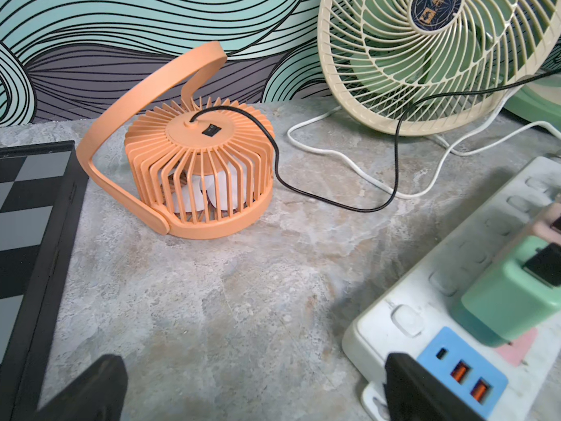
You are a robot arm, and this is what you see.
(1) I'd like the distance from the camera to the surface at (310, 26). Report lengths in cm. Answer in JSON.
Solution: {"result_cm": 40.2}
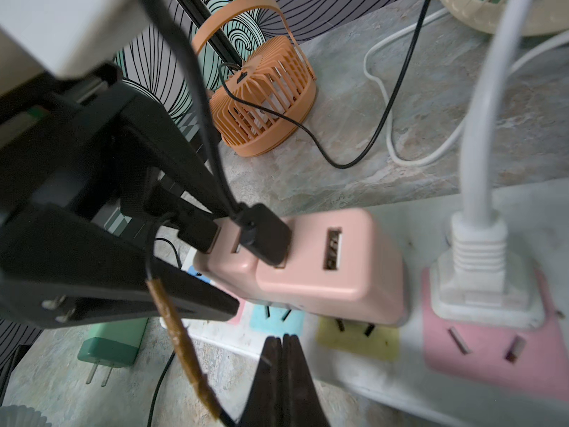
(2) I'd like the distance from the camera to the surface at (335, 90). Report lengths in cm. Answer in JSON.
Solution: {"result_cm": 28.5}
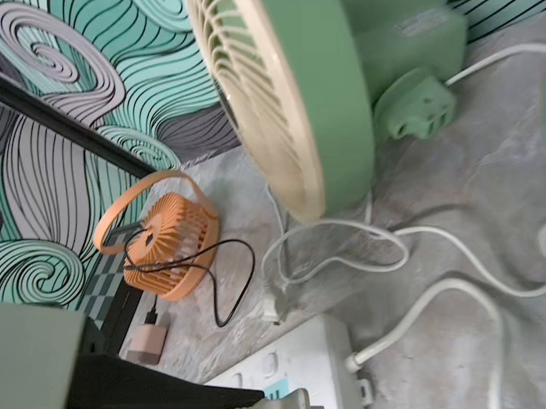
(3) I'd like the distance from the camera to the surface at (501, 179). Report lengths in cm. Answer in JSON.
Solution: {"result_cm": 23.3}
